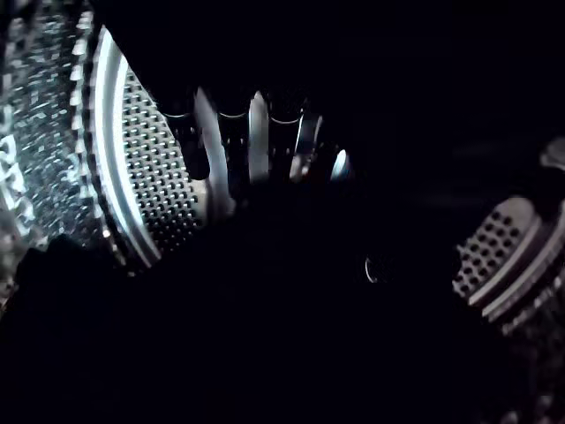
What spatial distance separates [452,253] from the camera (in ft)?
0.203

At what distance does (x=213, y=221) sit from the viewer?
0.148 m

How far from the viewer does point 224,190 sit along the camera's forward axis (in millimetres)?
106

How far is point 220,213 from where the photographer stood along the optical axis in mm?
119

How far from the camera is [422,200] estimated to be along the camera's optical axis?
0.065 metres

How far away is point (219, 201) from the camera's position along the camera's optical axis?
0.114m

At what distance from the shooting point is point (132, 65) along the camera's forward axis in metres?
0.063

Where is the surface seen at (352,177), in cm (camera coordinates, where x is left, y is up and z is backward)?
(-1.6, 1.1, -6.8)

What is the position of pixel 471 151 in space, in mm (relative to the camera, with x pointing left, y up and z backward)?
(-39, 15, -58)

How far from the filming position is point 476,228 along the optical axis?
0.223 feet

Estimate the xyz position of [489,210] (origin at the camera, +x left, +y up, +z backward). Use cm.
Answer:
(-4.9, 0.2, -6.6)

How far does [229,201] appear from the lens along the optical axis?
0.107 metres

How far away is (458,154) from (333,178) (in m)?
0.028
